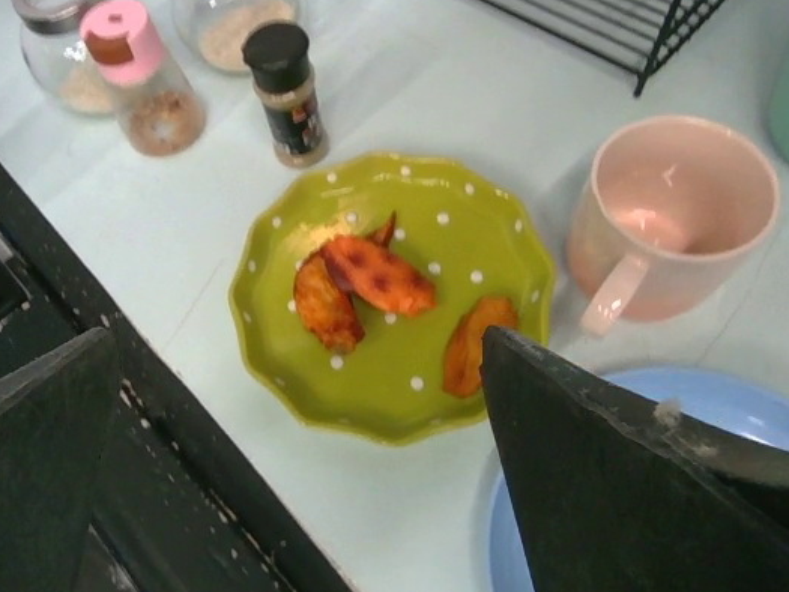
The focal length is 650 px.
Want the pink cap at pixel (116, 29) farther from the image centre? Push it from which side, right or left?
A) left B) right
B)
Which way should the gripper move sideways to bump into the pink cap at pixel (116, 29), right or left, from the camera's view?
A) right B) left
B)
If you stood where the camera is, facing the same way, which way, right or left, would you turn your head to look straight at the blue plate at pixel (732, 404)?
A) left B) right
B)
